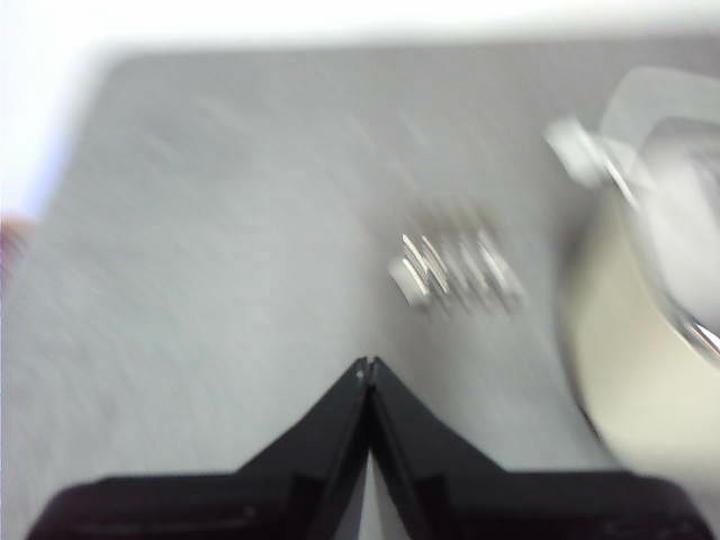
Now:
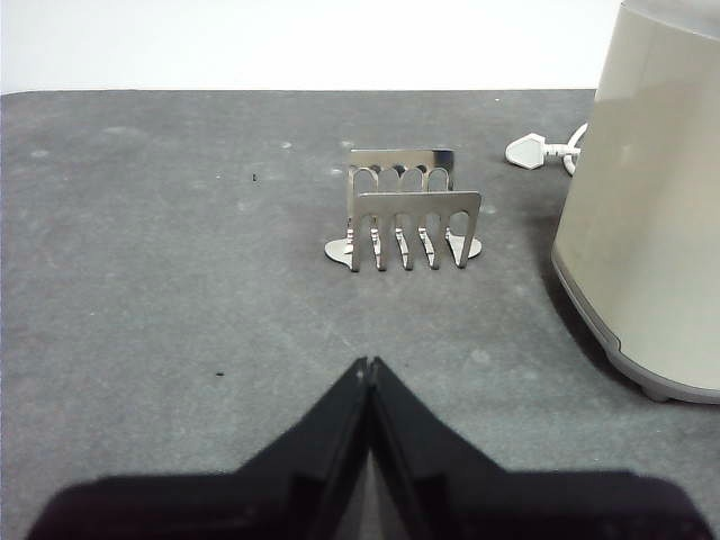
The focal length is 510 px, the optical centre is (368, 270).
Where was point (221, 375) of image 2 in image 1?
hidden
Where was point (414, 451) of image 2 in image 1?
on the gripper
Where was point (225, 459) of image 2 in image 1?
hidden
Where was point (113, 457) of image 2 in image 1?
hidden
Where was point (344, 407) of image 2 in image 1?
on the gripper
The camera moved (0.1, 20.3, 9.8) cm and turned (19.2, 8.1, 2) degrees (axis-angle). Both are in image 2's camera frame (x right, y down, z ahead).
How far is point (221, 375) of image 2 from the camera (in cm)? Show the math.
Same point in image 1: hidden, so can't triangulate
Depth by eye ≈ 26.8 cm
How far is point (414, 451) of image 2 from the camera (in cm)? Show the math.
Same point in image 1: it moves with the camera, so can't triangulate
Depth by eye ≈ 8.5 cm
